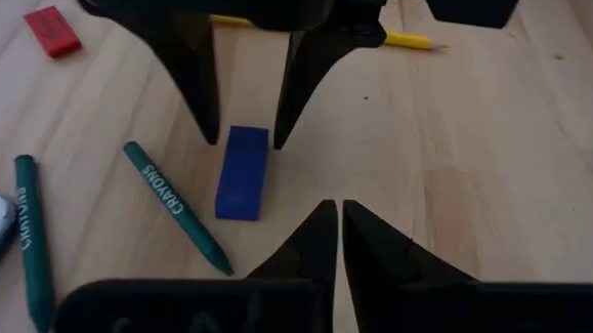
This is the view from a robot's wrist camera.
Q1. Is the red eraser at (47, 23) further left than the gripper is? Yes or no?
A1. yes

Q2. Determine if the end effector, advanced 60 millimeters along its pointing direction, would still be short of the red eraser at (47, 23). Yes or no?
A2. yes

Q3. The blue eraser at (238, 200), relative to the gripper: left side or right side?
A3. left

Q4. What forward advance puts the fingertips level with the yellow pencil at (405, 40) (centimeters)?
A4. 13.9 centimeters

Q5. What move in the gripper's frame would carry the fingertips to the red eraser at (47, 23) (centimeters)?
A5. 18.3 centimeters to the left, 6.7 centimeters up, 13.2 centimeters forward

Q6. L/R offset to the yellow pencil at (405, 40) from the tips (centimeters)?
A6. 5.0 centimeters to the right

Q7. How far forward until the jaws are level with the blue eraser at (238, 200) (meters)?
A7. 0.044 meters

